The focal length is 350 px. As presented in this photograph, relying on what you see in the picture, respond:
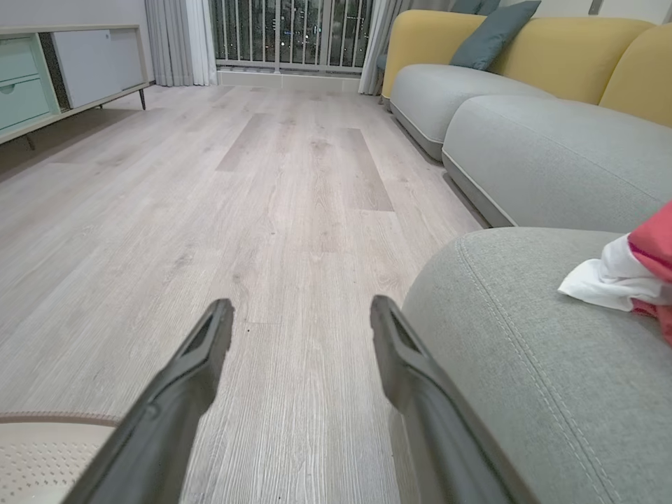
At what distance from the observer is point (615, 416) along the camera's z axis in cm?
23.5

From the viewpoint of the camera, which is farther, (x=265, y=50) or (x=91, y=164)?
(x=265, y=50)

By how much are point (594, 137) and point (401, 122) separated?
5.278 feet

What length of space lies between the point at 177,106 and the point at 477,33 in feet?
7.189

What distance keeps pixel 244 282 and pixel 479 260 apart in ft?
2.016

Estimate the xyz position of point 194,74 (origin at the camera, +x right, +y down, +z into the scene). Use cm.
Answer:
(-137.6, -173.8, 326.9)

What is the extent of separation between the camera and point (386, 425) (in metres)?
0.592

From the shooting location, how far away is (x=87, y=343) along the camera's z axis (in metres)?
0.655

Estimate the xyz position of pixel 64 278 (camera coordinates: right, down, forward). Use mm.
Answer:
(-684, 69, 805)

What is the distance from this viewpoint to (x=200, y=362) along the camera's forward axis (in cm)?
8.5

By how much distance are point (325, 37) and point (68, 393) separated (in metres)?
3.972

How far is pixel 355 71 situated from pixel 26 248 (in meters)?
3.640

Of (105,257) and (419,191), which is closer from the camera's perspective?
(105,257)

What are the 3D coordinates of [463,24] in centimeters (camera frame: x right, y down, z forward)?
(88.8, -159.3, 251.2)

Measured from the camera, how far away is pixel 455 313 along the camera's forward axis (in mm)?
377

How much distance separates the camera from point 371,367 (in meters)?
0.691

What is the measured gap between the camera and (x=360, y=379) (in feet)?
2.181

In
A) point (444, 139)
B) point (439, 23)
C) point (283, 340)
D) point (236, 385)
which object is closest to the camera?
point (236, 385)

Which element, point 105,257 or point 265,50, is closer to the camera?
point 105,257

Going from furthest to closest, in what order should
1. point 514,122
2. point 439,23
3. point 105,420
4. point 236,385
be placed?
point 439,23 → point 514,122 → point 236,385 → point 105,420

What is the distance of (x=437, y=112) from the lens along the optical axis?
1693mm

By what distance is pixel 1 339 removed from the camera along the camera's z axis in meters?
0.635

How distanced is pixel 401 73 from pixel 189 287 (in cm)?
223.7
